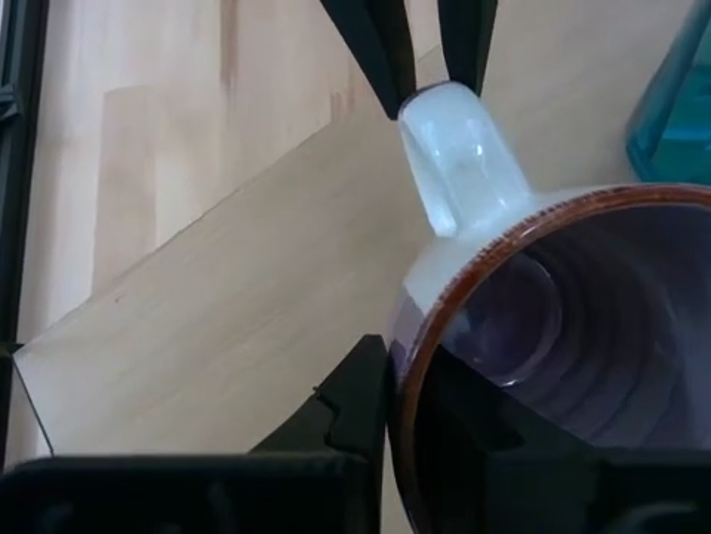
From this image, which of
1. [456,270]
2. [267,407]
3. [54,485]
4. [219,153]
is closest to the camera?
[54,485]

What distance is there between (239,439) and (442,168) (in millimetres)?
181

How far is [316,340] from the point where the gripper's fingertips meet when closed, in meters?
0.134

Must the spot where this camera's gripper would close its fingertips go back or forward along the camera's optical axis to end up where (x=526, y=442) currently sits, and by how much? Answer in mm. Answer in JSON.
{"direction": "back", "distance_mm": 50}

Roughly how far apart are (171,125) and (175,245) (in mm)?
107

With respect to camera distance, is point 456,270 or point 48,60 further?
point 48,60

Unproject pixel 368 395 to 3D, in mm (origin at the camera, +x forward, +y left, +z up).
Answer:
(74, -2, -20)

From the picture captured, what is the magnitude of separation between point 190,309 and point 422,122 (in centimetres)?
18.2

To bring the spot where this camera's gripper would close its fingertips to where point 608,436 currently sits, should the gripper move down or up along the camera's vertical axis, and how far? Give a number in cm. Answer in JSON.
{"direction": "down", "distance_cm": 2.6}

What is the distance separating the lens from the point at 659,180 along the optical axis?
0.220 m

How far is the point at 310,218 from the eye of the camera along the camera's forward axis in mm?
253

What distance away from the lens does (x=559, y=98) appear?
0.810ft

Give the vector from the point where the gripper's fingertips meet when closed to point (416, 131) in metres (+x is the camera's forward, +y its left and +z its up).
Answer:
(0.003, -0.005, 0.052)

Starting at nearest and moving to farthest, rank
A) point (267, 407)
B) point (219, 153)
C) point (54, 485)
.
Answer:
point (54, 485)
point (267, 407)
point (219, 153)

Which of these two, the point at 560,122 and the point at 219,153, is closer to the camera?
the point at 560,122

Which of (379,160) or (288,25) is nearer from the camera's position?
(379,160)

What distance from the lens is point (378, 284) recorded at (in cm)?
24.1

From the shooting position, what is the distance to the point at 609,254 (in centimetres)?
13.4

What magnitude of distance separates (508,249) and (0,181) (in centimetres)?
34.7

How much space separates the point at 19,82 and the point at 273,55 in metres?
0.180

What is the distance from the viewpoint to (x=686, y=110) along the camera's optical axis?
0.178m

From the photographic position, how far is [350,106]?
0.305m

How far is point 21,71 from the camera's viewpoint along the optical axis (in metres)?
0.333

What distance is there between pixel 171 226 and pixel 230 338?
10.2cm

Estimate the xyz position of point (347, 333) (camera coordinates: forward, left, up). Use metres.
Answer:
(0.238, 0.004, -0.033)

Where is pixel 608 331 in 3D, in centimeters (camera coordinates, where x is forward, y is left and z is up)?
(14.1, -7.4, -1.9)

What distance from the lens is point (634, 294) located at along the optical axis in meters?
0.134
